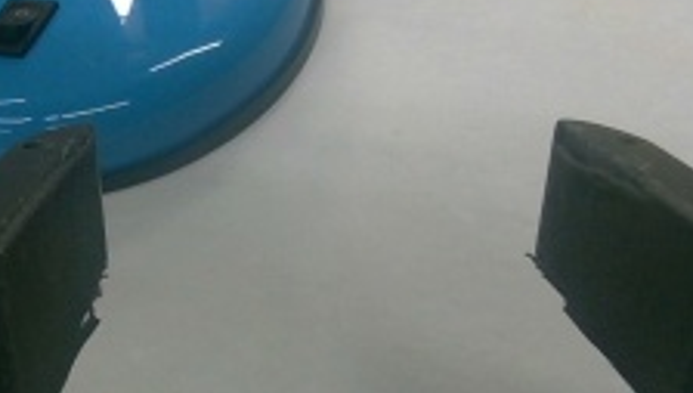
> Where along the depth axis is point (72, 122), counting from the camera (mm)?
Estimated at 157 mm.
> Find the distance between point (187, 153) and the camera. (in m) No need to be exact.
Approximately 0.17 m.
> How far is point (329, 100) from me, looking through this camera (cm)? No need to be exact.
Its depth is about 18 cm.
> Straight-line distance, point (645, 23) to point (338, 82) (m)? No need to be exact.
Best guess: 0.09 m.
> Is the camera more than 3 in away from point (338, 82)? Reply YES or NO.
YES
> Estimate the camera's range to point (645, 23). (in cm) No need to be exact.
Around 20 cm.
